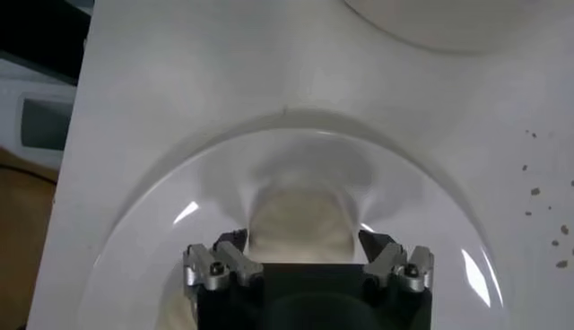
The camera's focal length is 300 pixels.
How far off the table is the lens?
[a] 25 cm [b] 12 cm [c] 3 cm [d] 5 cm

a

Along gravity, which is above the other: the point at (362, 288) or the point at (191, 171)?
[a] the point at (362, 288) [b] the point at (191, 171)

a

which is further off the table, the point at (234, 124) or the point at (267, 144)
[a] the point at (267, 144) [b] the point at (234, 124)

a

